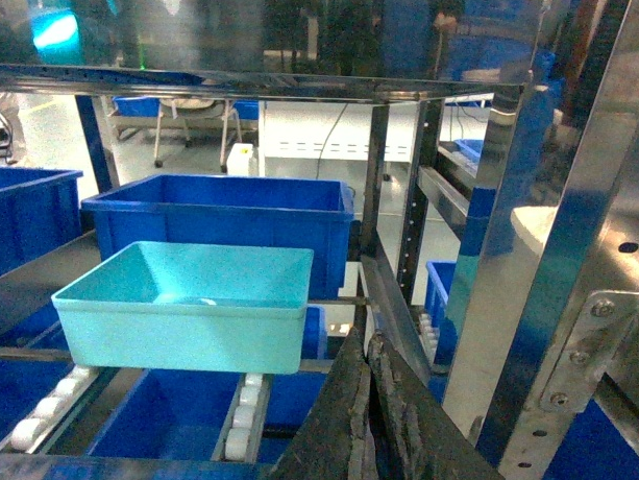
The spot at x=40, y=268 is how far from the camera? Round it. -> It's about 31 inches away.
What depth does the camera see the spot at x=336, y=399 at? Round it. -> 3 inches, roughly.
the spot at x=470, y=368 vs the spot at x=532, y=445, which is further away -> The spot at x=532, y=445 is deeper.
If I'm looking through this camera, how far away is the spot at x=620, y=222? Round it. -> Roughly 10 inches.
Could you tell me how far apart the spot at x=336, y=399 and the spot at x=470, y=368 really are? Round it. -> Estimated: 11 inches.
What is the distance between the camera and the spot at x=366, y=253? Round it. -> That's 42 inches.
